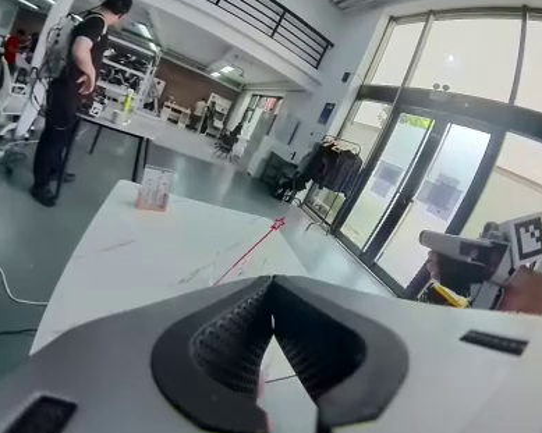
What distance is the spot at pixel (75, 245) from the camera at (centimeters)? Answer: 110 cm.
Let me know the depth of the spot at pixel (229, 96). Answer in centimeters. Answer: 590 cm.
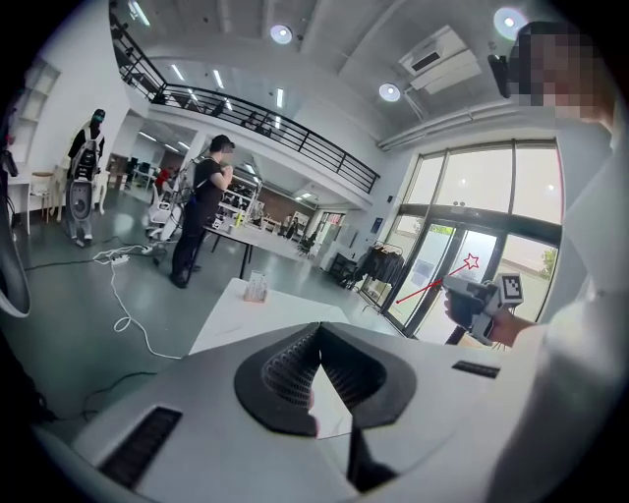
What distance is the spot at pixel (304, 272) from the camera at (centimeters)? Answer: 376 cm.
Let me know the depth of the spot at pixel (405, 132). Answer in centimeters. Answer: 319 cm.
